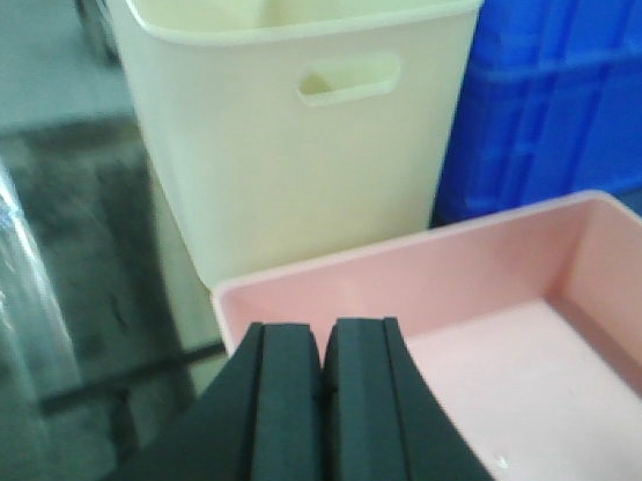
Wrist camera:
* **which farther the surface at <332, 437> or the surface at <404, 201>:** the surface at <404, 201>
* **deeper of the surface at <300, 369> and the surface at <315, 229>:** the surface at <315, 229>
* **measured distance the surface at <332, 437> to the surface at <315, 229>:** 36.8 cm
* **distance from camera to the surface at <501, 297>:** 46.8 cm
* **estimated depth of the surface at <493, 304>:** 46.9 cm
